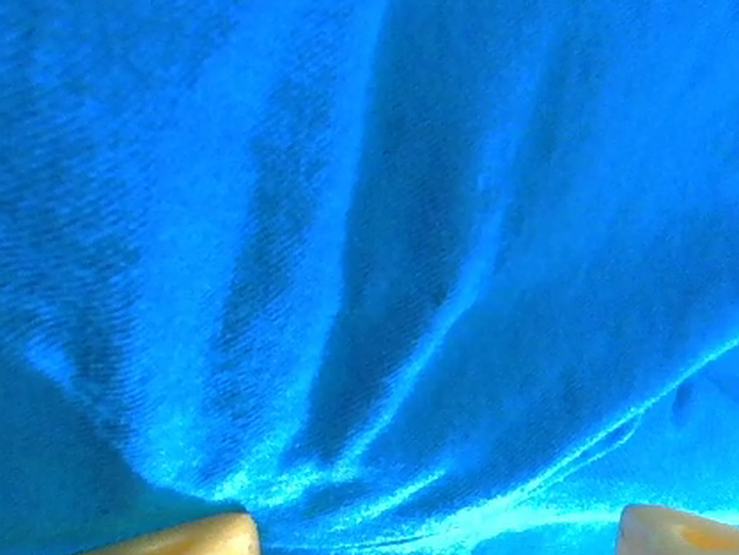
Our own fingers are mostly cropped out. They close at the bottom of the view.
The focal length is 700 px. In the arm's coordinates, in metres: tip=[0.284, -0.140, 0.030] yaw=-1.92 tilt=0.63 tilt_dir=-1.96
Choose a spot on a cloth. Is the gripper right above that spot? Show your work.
Cloth: pixel (396, 208)
Where the gripper would land: (402, 512)
Error right in the picture ≈ 0.004 m
Error up in the picture ≈ 0.043 m
Picture right, in the arm's axes = (cos(yaw), sin(yaw)) = (cos(-1.92), sin(-1.92)) = (-0.342, -0.940)
Picture up, in the arm's axes = (-sin(yaw), cos(yaw)) = (0.940, -0.342)
Move = error right × picture right + error up × picture up = 0.004 × (-0.342, -0.940) + 0.043 × (0.940, -0.342) = (0.039, -0.018) m
New position = tip + move = (0.284, -0.140) + (0.039, -0.018) = (0.323, -0.158) m
Length of the move = √(0.039² + (-0.018)²) = 0.043 m
Lined up (within 0.02 m)? 0.043 ≥ 0.02, so no
